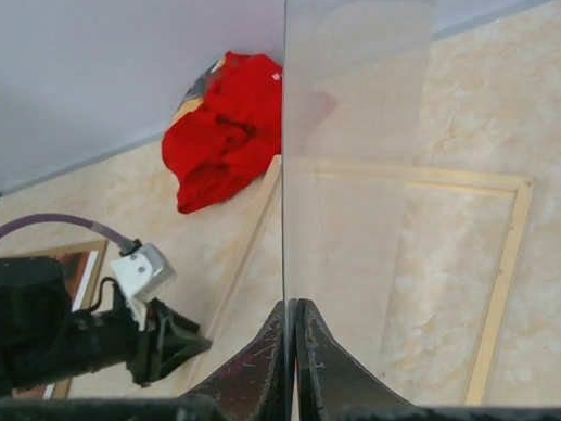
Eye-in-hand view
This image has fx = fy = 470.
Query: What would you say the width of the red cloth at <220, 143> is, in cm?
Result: About 13.2 cm
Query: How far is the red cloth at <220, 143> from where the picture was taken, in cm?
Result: About 64.9 cm
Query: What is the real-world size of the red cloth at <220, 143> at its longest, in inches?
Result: About 9.4 in
